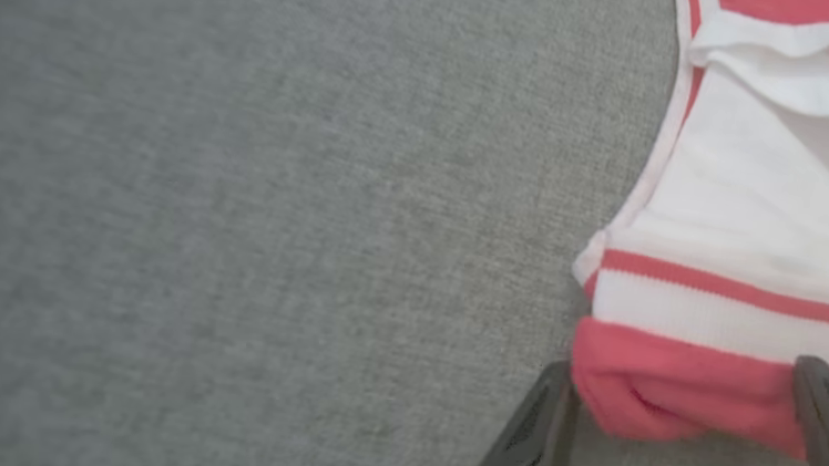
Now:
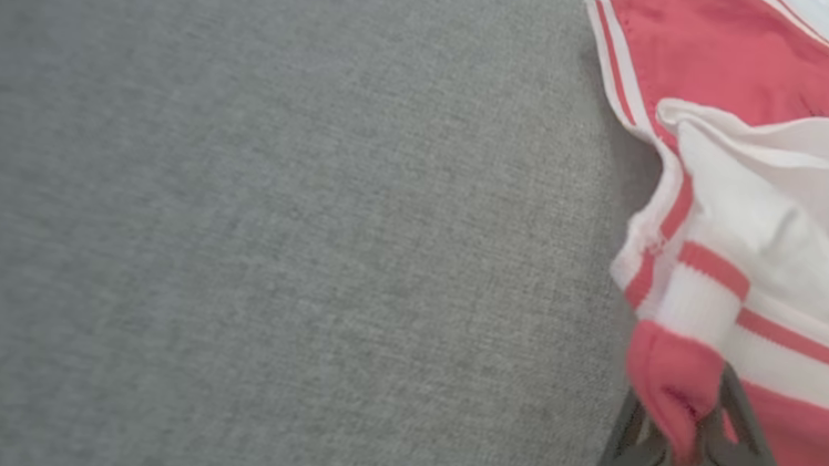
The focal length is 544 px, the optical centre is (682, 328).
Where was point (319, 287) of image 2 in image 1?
[375, 150]
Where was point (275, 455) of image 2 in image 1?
[335, 326]
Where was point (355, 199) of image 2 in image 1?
[409, 60]
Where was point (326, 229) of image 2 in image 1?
[380, 90]
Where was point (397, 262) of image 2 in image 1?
[457, 129]
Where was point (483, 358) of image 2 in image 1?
[554, 235]
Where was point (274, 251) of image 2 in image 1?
[325, 110]
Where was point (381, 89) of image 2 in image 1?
out of view
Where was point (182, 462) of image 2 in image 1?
[234, 329]
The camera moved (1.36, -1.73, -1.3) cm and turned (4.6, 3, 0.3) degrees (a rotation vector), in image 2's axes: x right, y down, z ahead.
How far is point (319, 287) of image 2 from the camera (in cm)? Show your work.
Same point in image 1: (375, 150)
Lens distortion: small
Without the rotation = (375, 150) rotated by (-4.6, -3, -0.3) degrees = (343, 194)
Shift in y = 194 - 287 = -93 px
Pixels from centre = 194 - 328 = -134 px
Depth = (focal length · move down - pixels from centre · move ahead) / shift = (544 · (-1.73) - (-134) · (-1.3)) / (-93) = (-941.12 - 174.2) / (-93) = -1115.32 / (-93) = 12.0 cm
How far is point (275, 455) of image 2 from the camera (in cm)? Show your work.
Same point in image 1: (335, 326)
Lens distortion: too large to triangulate
Estimated depth ≈ 10.3 cm
